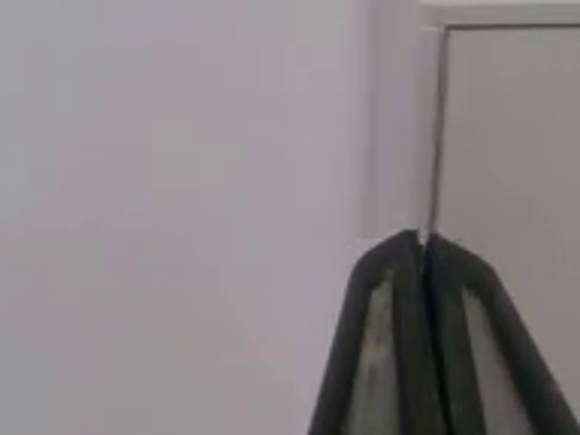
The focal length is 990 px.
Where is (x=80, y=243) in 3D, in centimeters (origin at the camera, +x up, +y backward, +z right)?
(-2.4, -89.8, -18.7)

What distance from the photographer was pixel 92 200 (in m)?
0.873

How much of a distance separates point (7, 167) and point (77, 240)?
89mm

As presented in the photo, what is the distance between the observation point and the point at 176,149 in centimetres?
84.3

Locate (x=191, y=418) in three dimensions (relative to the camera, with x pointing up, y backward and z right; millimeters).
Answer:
(-210, -1025, -102)

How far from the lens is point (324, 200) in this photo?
0.871 m

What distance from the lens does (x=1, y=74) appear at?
0.808 meters

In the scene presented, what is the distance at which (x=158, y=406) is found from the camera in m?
1.013

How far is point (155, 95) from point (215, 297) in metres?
0.211

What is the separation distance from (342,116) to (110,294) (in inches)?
11.12

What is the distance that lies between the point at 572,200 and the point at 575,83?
0.067 meters

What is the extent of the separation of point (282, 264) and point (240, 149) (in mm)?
125

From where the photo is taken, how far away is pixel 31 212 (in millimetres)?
879

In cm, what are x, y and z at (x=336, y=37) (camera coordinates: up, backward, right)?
(13.8, -78.6, 3.7)

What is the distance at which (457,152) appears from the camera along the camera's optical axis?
47.8 cm

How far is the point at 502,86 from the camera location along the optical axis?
1.511ft

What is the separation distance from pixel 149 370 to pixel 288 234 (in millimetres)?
216

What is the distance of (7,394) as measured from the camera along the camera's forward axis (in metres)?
1.004
